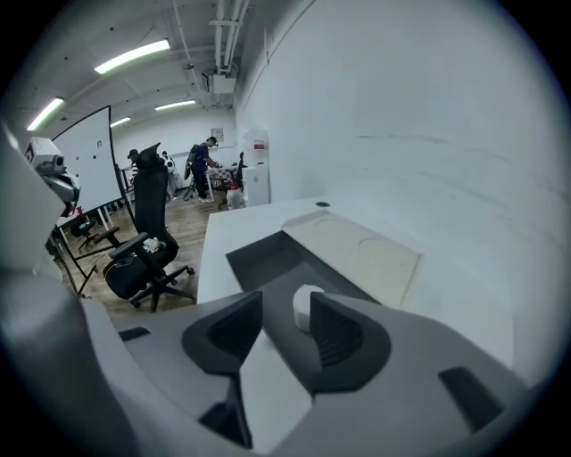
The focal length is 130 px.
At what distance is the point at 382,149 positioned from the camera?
371mm

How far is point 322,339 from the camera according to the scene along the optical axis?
0.084 meters

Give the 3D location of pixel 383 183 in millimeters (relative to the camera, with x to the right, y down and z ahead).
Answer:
(341, -153, 404)

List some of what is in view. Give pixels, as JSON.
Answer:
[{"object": "whiteboard", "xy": [88, 161]}]

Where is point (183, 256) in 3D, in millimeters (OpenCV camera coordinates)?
(-1177, 343, 1293)

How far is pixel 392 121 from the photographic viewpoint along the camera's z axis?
30.3 cm

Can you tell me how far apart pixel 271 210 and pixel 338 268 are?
392mm

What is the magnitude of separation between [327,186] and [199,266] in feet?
4.445

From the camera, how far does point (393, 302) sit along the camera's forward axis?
0.115 meters

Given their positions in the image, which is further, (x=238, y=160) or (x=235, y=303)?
(x=238, y=160)

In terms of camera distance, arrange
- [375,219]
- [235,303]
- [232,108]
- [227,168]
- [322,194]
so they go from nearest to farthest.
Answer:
[235,303]
[375,219]
[322,194]
[227,168]
[232,108]

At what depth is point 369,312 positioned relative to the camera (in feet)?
0.208

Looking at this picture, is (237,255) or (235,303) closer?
(235,303)

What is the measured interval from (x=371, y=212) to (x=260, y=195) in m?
1.301

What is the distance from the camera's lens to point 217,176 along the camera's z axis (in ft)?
8.173

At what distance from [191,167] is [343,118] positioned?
3153 mm

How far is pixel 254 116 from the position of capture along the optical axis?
1593 millimetres

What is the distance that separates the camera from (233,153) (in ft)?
13.144
